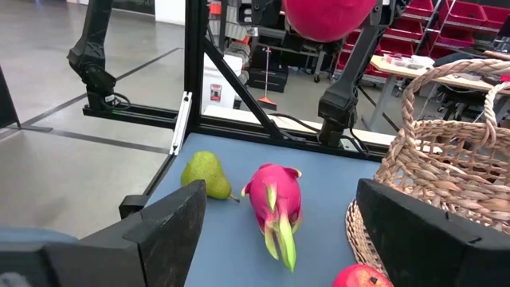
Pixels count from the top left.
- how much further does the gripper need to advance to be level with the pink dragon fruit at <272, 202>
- Approximately 216 mm.
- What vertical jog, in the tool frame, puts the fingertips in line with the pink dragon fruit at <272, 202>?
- Down by 149 mm.
